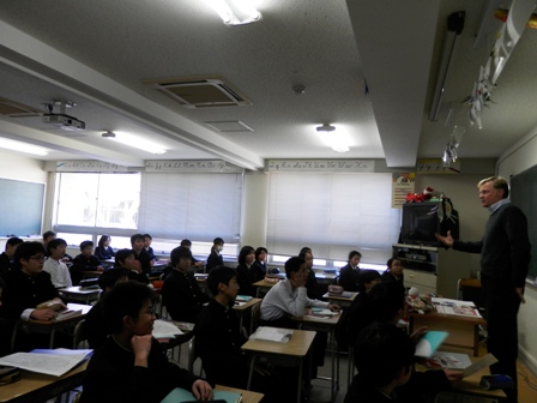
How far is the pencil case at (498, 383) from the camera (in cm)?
204.8
